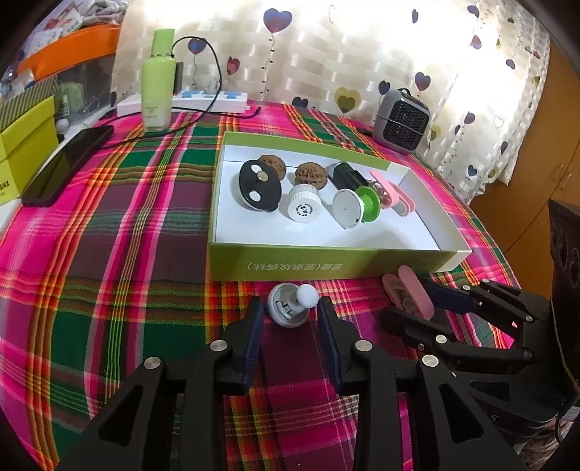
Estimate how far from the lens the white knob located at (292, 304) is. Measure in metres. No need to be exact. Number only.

0.12

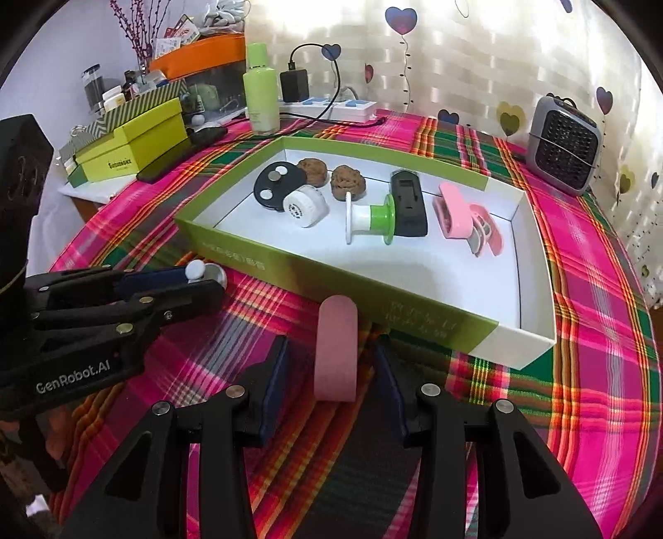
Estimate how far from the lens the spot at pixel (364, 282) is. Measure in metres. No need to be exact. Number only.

0.11

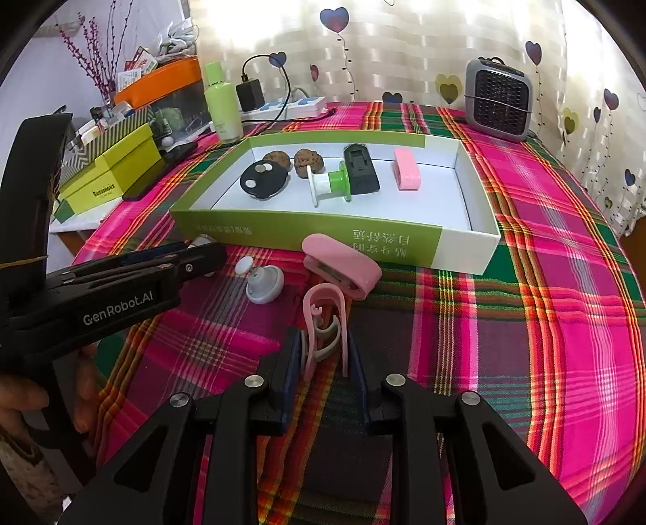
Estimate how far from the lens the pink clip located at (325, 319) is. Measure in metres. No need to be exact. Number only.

0.13

